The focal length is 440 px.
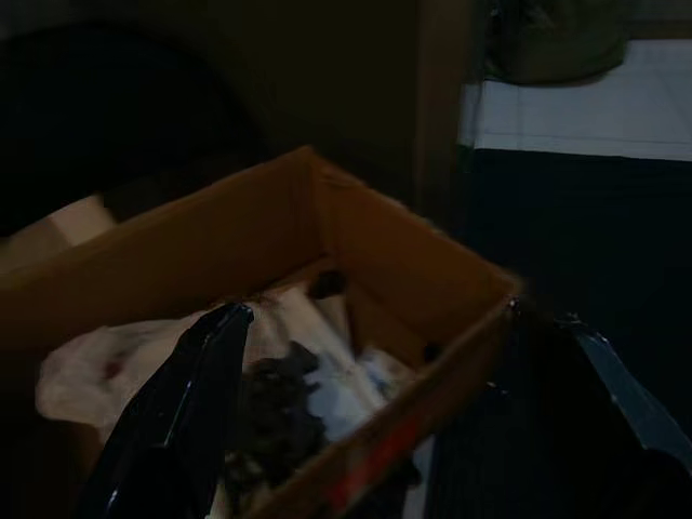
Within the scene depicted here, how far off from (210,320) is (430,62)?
51.0cm

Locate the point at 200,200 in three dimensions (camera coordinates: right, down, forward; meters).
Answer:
(-0.164, -0.062, 0.485)

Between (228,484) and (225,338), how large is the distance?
0.369 m

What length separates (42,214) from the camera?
50.4 centimetres

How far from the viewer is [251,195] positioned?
521mm

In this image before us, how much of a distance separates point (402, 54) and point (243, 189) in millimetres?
247

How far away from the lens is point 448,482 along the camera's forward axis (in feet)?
2.560

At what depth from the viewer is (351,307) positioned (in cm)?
58.5

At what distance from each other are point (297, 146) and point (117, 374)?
407 millimetres

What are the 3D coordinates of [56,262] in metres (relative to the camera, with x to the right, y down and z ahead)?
(-0.284, 0.005, 0.427)

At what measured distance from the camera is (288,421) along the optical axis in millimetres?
370

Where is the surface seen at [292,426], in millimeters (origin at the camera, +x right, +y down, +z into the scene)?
(-48, 141, 368)

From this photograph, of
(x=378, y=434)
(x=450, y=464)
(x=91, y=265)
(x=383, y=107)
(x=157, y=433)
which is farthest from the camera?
(x=450, y=464)

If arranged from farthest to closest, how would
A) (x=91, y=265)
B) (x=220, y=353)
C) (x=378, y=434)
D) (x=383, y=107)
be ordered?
1. (x=383, y=107)
2. (x=91, y=265)
3. (x=378, y=434)
4. (x=220, y=353)

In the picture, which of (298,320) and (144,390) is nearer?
(144,390)

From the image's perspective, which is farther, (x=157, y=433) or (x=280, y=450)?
(x=280, y=450)

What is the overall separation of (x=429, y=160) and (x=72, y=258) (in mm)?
448

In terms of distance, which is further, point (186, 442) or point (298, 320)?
point (298, 320)

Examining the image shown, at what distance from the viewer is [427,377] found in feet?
1.051

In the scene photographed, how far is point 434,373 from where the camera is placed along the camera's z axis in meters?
0.325

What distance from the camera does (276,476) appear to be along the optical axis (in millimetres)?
391

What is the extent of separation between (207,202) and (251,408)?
0.758ft

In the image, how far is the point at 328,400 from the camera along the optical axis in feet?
1.406
